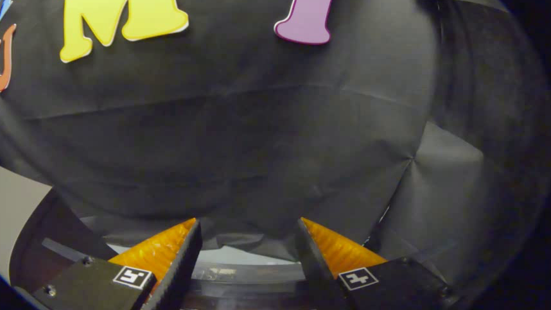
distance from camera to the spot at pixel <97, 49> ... 27 cm
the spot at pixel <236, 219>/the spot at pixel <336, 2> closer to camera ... the spot at pixel <336, 2>
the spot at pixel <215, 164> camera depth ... 58 cm
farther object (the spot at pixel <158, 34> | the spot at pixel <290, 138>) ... the spot at pixel <290, 138>
